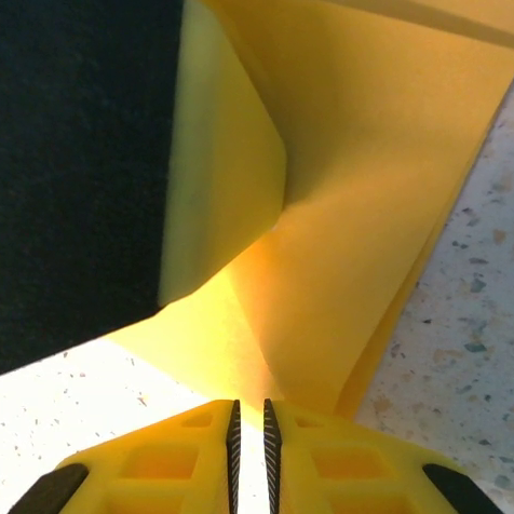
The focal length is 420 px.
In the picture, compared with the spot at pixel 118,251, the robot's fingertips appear lower.
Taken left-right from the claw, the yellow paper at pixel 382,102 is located 22 mm to the right.
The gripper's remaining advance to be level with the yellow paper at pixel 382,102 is 11 mm.
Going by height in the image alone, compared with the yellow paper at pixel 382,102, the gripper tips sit lower.
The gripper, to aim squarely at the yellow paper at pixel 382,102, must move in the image up.
